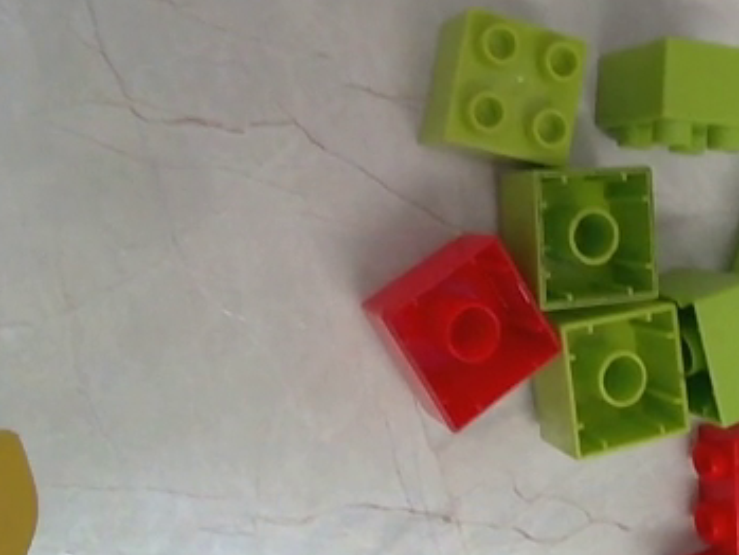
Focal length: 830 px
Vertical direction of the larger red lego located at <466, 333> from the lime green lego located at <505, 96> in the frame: down
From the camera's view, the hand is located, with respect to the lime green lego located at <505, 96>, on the left.
